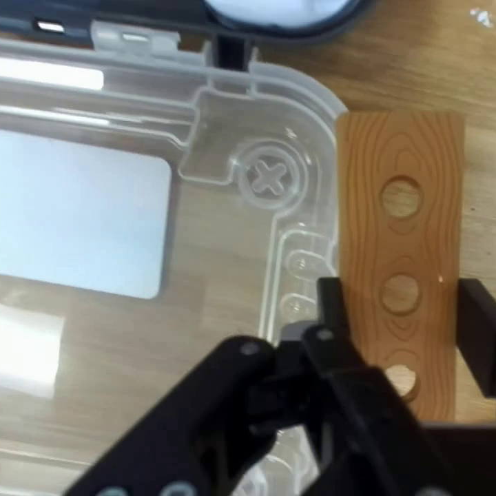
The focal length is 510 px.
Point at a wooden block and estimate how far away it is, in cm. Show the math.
Location: (400, 147)
Edge pixels: (339, 265), (458, 265)
Apparent span = 458 - 339 = 119 px
Actual span ≈ 3.8 cm
Distance from the camera = focal length × actual span / apparent span = 510 × 3.8 / 119 = 16.3 cm
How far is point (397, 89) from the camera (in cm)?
21.8
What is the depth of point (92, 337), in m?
0.248
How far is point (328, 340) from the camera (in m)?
0.123
